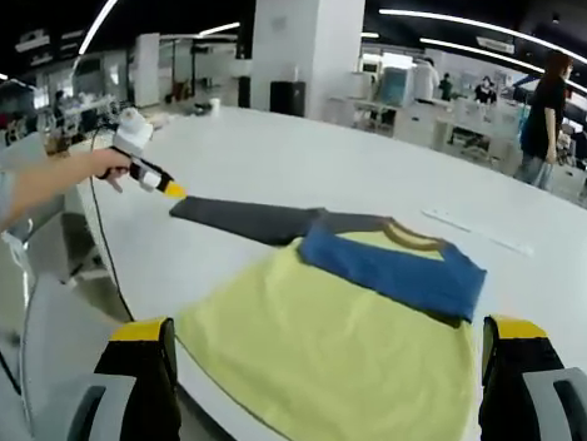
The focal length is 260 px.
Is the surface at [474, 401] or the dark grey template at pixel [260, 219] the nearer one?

The surface at [474, 401] is nearer.

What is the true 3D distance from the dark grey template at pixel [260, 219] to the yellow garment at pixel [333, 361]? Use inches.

roughly 12.8 in

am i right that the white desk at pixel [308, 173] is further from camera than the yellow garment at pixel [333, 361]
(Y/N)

Y.

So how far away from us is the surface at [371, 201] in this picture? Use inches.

24.2 in, roughly.

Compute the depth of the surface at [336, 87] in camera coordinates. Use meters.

Looks like 3.007 m.

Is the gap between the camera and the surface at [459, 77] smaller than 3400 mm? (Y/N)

N.

